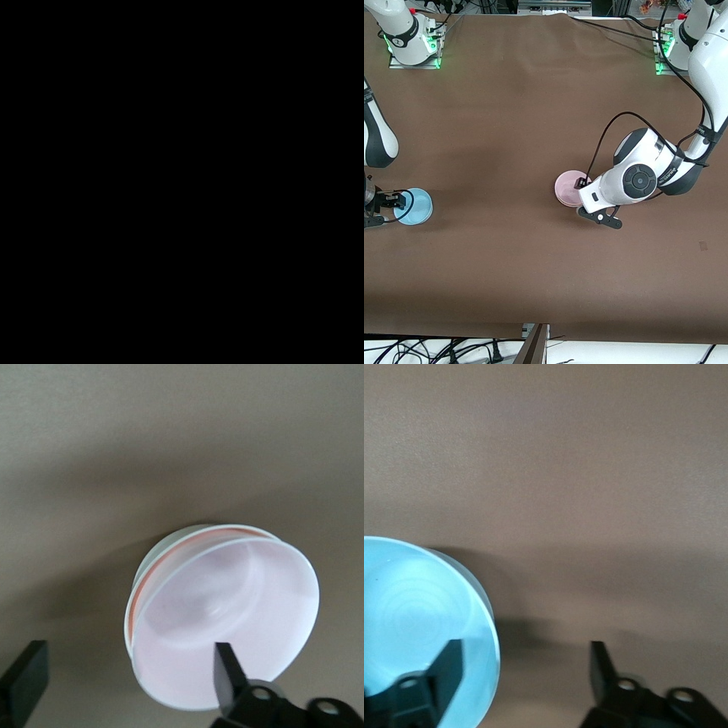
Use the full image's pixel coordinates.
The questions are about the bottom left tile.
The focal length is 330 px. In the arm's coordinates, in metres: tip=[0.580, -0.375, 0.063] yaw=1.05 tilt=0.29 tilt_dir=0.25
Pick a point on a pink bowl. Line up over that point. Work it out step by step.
Pink bowl: at (225, 614)
Going straight down, the gripper lands at: (122, 613)
Gap right in the image ≈ 0.082 m
Gap up in the image ≈ -0.031 m
Image right, in the arm's axes = (cos(yaw), sin(yaw)) = (cos(1.05), sin(1.05)) = (0.498, 0.867)
Image up, in the arm's axes = (-sin(yaw), cos(yaw)) = (-0.867, 0.498)
Move = gap right * image right + gap up * image up = 0.082 * (0.498, 0.867) + (-0.031) * (-0.867, 0.498) = (0.068, 0.056) m
Target = tip + move = (0.580, -0.375) + (0.068, 0.056) = (0.648, -0.319) m
Length of the move = sqrt(0.068^2 + 0.056^2) = 0.088 m
Lined up before the move (within 0.02 m)? 0.088 >= 0.02, so no
